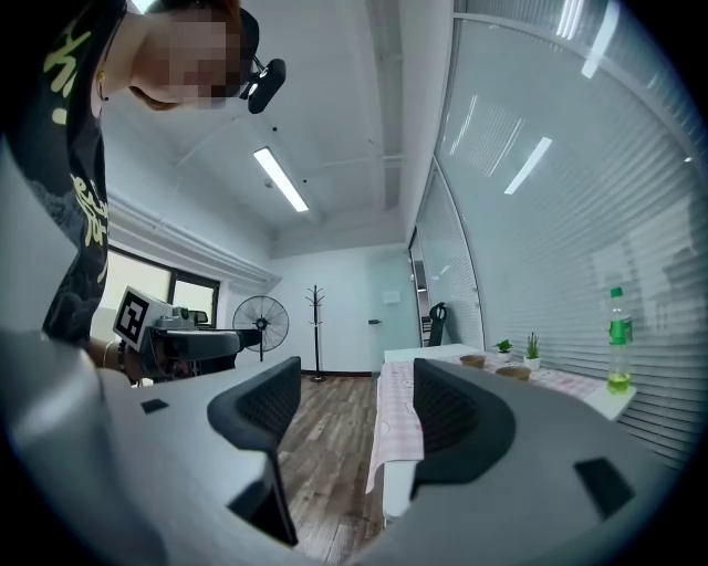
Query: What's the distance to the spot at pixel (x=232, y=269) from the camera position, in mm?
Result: Roughly 2572 mm from the viewpoint.
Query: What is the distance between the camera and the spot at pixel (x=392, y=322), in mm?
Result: Looks like 2845 mm.
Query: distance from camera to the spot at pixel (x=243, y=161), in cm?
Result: 199.6 cm, roughly.
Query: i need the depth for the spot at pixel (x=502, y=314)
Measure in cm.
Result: 68.6 cm from the camera.
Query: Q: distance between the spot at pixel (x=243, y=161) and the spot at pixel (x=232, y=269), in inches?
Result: Roughly 71.0 in in a straight line.
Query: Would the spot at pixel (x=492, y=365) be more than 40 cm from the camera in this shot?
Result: Yes.
